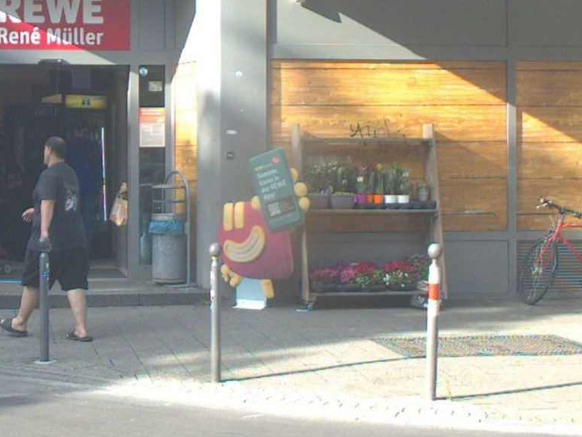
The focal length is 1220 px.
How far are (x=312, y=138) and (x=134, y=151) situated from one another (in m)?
2.21

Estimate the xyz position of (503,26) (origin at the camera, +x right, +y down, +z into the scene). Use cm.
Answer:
(226, -196, 1339)

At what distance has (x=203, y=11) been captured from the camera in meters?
12.8

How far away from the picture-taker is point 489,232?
13.5 meters

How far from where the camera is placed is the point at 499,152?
13.4m

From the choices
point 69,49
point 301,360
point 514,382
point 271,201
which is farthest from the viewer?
point 69,49

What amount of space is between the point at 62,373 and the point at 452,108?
5.88m

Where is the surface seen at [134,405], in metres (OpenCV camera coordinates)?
(-1.01, 1.15, 7.93)

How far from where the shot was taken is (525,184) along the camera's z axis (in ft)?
44.4

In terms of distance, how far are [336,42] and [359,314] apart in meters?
2.79

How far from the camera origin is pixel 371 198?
501 inches

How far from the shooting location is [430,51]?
519 inches

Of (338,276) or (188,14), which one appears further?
(188,14)

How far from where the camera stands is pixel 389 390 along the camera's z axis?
27.4 feet

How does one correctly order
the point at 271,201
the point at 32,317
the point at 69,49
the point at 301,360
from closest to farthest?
1. the point at 301,360
2. the point at 32,317
3. the point at 271,201
4. the point at 69,49

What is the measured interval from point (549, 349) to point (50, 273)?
4117mm

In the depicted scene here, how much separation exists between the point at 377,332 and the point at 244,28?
11.6 ft

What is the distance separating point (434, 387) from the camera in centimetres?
813

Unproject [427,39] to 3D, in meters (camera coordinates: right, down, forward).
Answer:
(1.43, -1.81, 13.19)

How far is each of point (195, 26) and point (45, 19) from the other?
5.54ft

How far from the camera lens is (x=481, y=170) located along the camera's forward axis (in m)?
13.4

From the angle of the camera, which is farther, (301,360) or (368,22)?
(368,22)

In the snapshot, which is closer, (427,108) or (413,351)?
(413,351)
